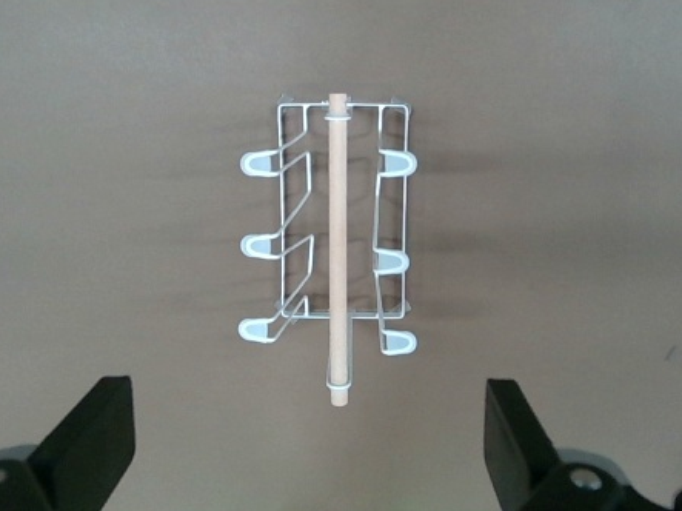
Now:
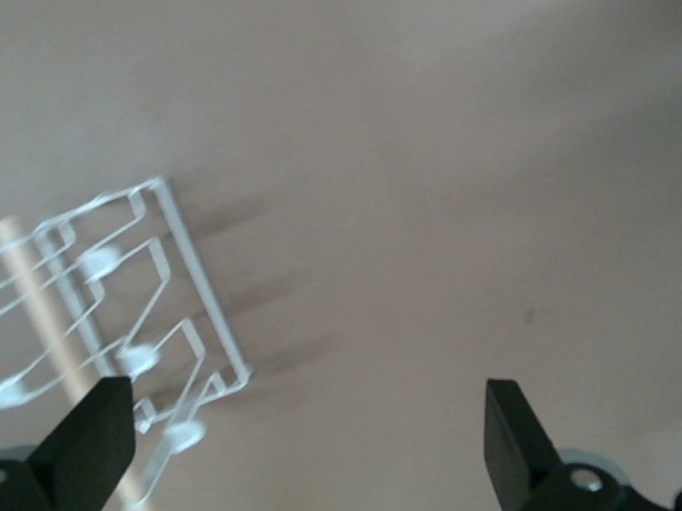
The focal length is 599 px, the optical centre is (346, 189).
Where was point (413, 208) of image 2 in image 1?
[613, 218]
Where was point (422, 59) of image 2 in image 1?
[681, 89]
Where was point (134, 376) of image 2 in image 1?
[302, 272]
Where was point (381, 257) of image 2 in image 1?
[566, 251]
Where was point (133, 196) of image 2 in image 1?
[380, 111]
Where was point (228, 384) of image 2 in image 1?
[385, 310]
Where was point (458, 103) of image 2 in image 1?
out of view
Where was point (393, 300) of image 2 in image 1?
[559, 293]
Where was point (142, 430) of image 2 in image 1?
[289, 322]
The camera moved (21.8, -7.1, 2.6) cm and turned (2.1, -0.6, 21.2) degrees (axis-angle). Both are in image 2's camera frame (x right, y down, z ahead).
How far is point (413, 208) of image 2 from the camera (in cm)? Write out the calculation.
Same point in image 1: (613, 218)
Lens distortion: small
With the camera's turn undone = (613, 218) rotated by (-2.1, 0.6, -21.2) degrees = (617, 140)
Parallax in x = 617 - 413 = 204 px
Pixels from centre = 617 - 346 = 271 px
Depth = (focal length * move right - pixels from centre * move ahead) / parallax = (599 * 21.8 - 271 * 2.6) / 204 = (13058.2 - 704.6) / 204 = 12353.6 / 204 = 60.6 cm
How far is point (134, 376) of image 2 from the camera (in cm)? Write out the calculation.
Same point in image 1: (302, 272)
Lens distortion: small
With the camera's turn undone = (302, 272) rotated by (-2.1, 0.6, -21.2) degrees = (345, 303)
Parallax in x = 345 - 134 = 211 px
Pixels from centre = 345 - 346 = -1 px
Depth = (focal length * move right - pixels from centre * move ahead) / parallax = (599 * 21.8 - (-1) * 2.6) / 211 = (13058.2 - (-2.6)) / 211 = 13060.8 / 211 = 61.9 cm
